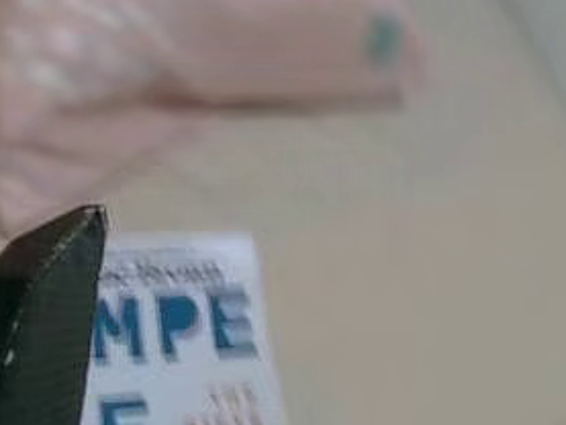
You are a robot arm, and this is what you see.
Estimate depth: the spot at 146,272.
~51.6 centimetres
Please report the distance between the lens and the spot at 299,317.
~59.4 centimetres
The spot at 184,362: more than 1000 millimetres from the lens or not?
No
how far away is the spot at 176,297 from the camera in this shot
~51.5 centimetres
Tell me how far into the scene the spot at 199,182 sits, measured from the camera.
~60.4 centimetres
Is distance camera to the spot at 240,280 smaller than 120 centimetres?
Yes
